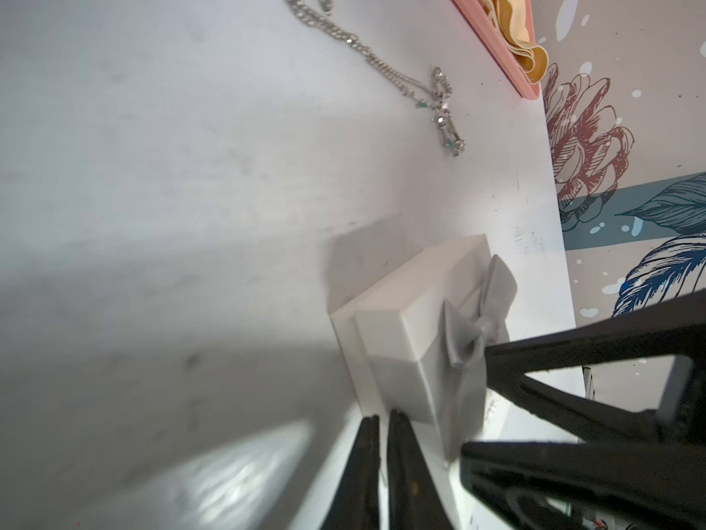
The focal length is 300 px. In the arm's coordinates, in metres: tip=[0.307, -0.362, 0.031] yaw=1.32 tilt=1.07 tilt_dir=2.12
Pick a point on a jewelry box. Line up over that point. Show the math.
Jewelry box: at (392, 339)
Going straight down, the gripper lands at: (383, 427)
Gap right in the image ≈ -0.010 m (measured in the arm's xy plane; from this camera angle, the point appears right of the landing spot)
Gap up in the image ≈ 0.026 m
Image right, in the arm's axes = (cos(yaw), sin(yaw)) = (cos(1.32), sin(1.32)) = (0.248, 0.969)
Image up, in the arm's axes = (-sin(yaw), cos(yaw)) = (-0.969, 0.248)
Move = gap right × image right + gap up × image up = -0.010 × (0.248, 0.969) + 0.026 × (-0.969, 0.248) = (-0.028, -0.003) m
Goal = tip + move = (0.307, -0.362) + (-0.028, -0.003) = (0.279, -0.365) m
Distance to move = √((-0.028)² + (-0.003)²) = 0.028 m
Lined up before the move (within 0.02 m)? 0.028 ≥ 0.02, so no
